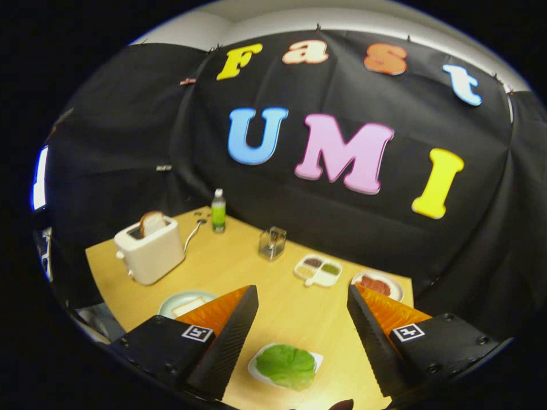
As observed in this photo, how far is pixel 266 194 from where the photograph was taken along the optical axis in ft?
2.857

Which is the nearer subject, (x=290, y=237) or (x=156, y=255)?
(x=156, y=255)

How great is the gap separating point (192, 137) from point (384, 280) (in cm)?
132.2

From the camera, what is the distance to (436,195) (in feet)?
1.655

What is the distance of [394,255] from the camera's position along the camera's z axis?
640mm

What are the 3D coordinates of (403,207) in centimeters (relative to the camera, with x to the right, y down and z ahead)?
(48.3, 0.6, 58.0)

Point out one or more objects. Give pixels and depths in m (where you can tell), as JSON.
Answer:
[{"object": "table", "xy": [285, 310], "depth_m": 0.429}, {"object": "toaster", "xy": [150, 256], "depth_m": 0.431}, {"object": "white tray", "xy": [252, 364]}, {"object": "plate", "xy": [170, 304], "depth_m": 0.362}, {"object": "leafy greens", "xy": [286, 366]}]

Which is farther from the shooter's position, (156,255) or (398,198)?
(398,198)

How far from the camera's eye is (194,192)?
45.67 inches

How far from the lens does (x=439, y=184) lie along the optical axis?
48.9 centimetres

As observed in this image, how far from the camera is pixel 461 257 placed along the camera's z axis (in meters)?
0.466

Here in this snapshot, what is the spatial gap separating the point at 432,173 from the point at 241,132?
0.862 m

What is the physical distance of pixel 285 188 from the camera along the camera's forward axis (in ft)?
2.656

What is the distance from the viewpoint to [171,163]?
3.765 feet

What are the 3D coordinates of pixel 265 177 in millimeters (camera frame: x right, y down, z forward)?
(-37, -144, 846)

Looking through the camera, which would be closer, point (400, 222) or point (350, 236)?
point (400, 222)

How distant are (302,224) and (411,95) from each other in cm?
79.3

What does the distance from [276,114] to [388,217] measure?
68.1 centimetres
